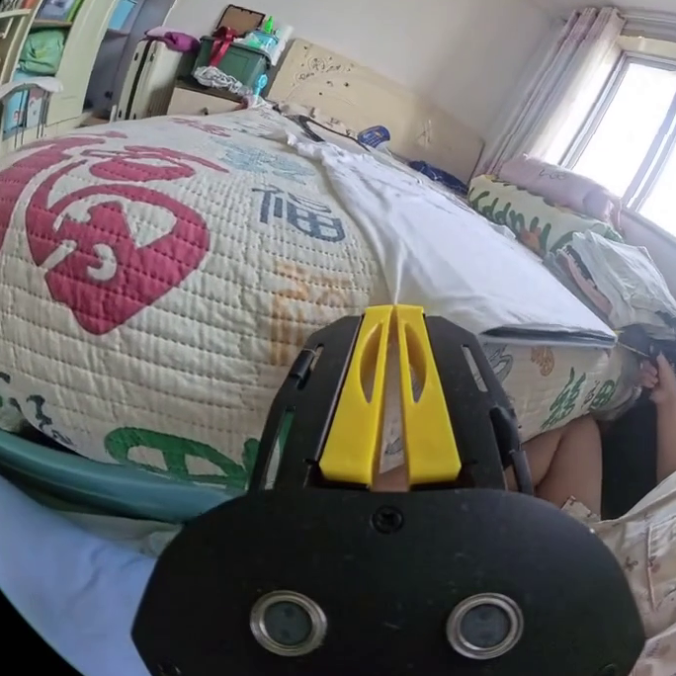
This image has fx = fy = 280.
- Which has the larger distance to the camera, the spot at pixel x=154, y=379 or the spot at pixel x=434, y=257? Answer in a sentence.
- Of the spot at pixel x=154, y=379 and the spot at pixel x=434, y=257, the one sitting further away is the spot at pixel x=434, y=257.
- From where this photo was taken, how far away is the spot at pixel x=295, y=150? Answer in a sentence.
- The distance from the camera to the spot at pixel x=295, y=150 comes out to 17.1 inches.
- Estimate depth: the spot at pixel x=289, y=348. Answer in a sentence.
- Relative to the camera, the spot at pixel x=289, y=348 sits at a depth of 6.6 inches.
